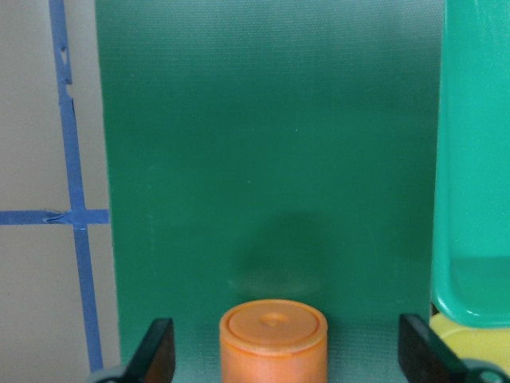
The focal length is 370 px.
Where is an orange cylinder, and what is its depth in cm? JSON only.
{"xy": [273, 339], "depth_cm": 14.4}
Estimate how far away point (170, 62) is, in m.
0.163
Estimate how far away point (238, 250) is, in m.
0.171
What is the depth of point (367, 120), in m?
0.160
